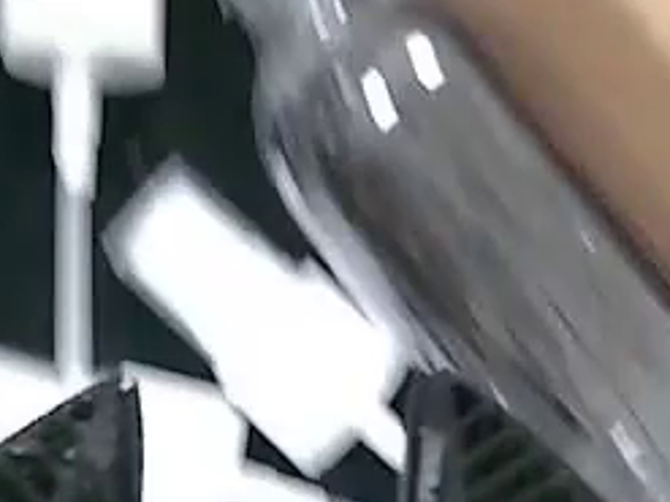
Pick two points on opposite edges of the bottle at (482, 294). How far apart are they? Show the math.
True size ≈ 3.3 cm
Edge pixels: (421, 350), (588, 199)
Apparent size = √((588 - 421)² + (350 - 199)²) = 225 px
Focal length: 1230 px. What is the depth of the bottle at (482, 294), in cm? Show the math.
Depth = focal length × true size / apparent size = 1230 × 3.3 / 225 = 18.0 cm
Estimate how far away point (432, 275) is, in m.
0.183
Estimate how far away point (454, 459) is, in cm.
11.5
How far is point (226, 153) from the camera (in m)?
0.190
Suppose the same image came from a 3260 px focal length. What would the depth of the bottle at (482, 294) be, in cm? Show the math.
Depth = focal length × true size / apparent size = 3260 × 3.3 / 225 = 47.8 cm
